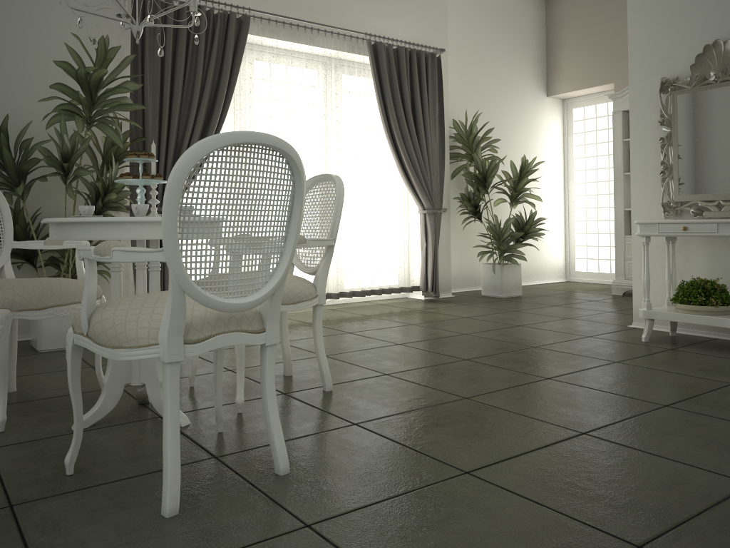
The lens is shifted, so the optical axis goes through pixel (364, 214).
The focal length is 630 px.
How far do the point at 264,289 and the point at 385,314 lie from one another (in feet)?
12.4

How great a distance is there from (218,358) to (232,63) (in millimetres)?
3447

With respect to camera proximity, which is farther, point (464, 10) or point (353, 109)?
point (464, 10)

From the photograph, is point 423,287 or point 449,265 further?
point 449,265

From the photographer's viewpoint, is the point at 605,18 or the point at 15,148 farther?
the point at 605,18

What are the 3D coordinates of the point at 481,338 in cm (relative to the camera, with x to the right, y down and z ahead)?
(81, 86, 436)

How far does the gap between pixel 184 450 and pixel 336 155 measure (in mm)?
4037

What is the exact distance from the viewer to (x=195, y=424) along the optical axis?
2.52 metres

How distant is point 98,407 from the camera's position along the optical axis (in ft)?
8.24

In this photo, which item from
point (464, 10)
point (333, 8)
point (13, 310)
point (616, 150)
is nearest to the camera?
point (13, 310)

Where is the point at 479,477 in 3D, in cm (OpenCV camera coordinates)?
(36, 82, 196)

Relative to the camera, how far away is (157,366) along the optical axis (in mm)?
2558

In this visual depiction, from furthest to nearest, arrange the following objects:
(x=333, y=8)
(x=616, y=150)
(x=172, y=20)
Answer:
(x=616, y=150) > (x=333, y=8) > (x=172, y=20)

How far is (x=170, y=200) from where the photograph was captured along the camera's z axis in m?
1.68

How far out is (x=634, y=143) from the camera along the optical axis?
188 inches

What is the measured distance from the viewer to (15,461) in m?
2.14

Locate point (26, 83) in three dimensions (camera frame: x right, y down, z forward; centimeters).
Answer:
(-245, -94, 455)

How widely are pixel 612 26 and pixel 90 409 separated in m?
7.23

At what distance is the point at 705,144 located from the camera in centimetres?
430

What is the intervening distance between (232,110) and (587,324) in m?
3.40

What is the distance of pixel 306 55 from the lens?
5862 millimetres

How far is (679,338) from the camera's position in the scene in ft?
14.0

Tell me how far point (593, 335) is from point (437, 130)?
286 cm
